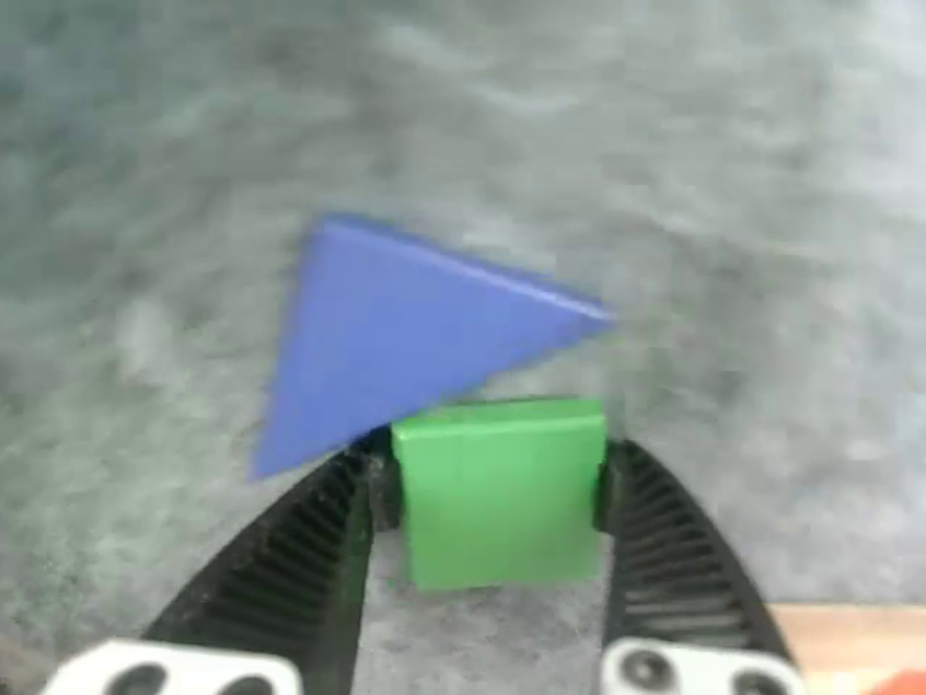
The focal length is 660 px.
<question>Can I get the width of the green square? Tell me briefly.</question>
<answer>Approximately 3.3cm.</answer>
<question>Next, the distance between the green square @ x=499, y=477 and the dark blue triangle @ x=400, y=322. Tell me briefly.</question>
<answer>Just about 3.3cm.</answer>
